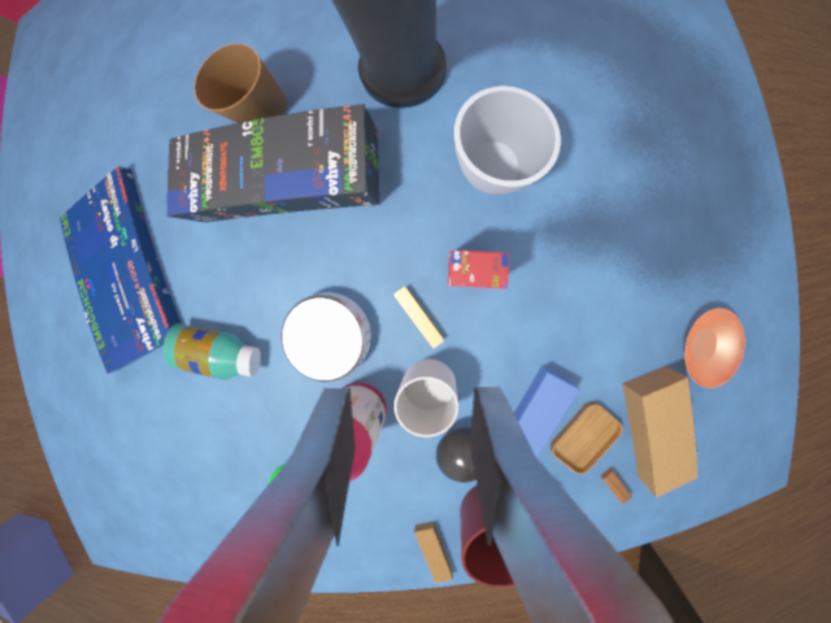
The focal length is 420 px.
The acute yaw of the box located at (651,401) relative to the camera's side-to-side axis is 71 deg.
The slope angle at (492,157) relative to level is 0 deg.
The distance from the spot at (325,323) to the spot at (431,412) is 13.7 cm.
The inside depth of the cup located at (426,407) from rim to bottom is 6.7 cm.
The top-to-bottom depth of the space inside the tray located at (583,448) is 1.1 cm.
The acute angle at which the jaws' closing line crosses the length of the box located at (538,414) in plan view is 62 deg.
